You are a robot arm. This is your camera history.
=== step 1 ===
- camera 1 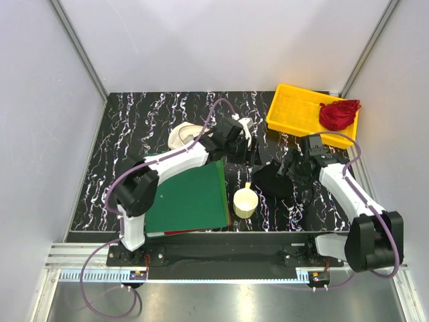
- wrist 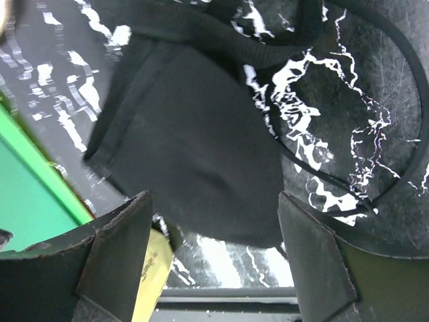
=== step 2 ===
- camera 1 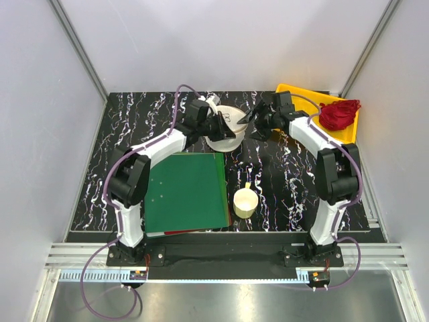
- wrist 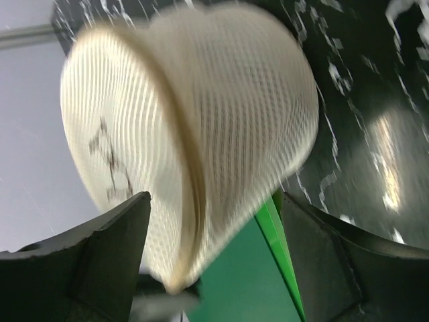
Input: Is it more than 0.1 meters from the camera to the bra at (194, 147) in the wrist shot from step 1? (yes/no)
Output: yes
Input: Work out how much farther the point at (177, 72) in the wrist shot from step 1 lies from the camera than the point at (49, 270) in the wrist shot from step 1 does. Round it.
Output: around 0.12 meters
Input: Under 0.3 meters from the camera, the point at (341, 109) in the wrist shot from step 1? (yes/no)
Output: yes
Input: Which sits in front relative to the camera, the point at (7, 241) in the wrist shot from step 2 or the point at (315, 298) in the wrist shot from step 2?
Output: the point at (315, 298) in the wrist shot from step 2
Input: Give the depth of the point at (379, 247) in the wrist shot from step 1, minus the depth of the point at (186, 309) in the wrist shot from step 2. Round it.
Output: -0.10 meters
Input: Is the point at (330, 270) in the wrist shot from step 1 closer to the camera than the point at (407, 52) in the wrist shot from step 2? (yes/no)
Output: yes
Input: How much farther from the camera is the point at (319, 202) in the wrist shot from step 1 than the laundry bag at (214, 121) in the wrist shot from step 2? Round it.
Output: 0.09 meters
